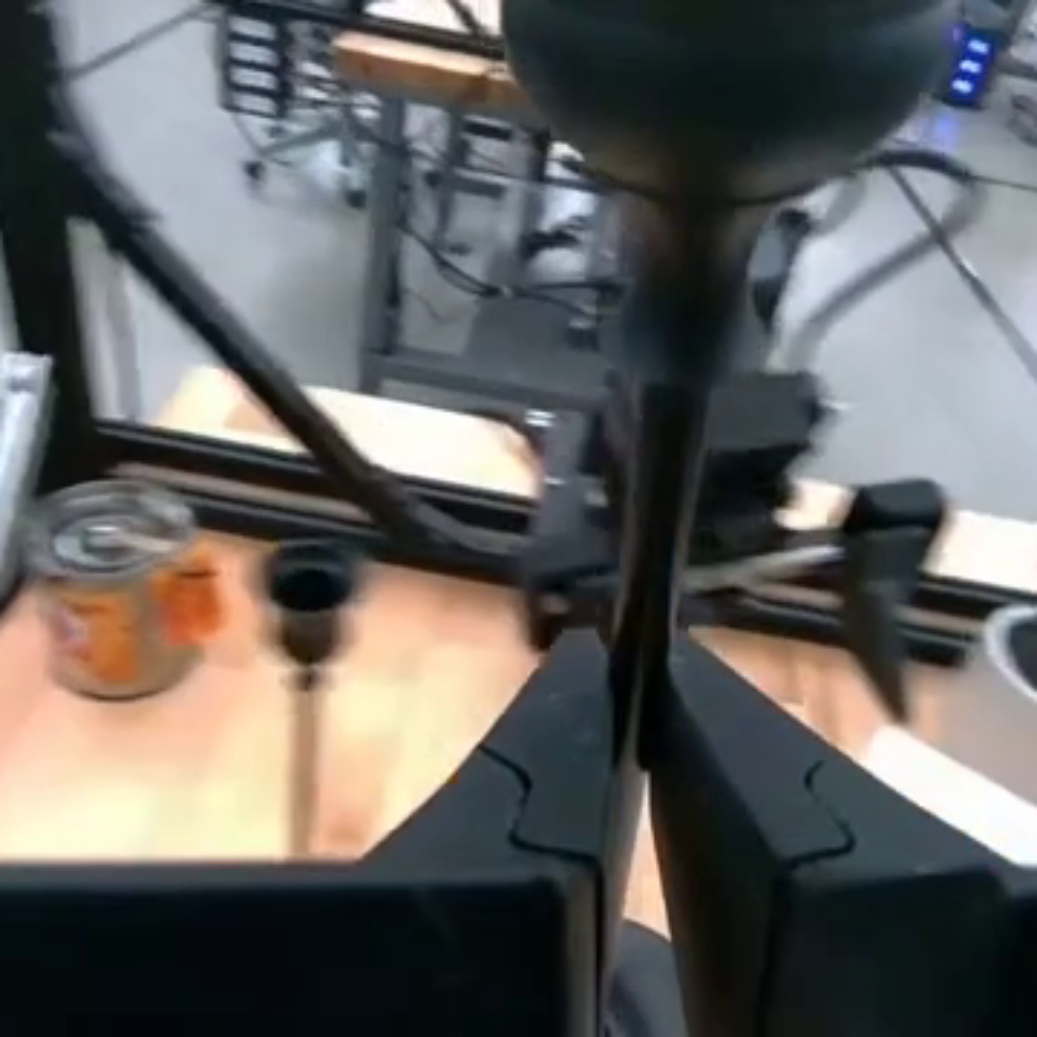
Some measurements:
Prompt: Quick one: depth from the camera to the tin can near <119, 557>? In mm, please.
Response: 451 mm.

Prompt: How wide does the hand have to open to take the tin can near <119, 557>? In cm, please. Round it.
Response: Roughly 8 cm.

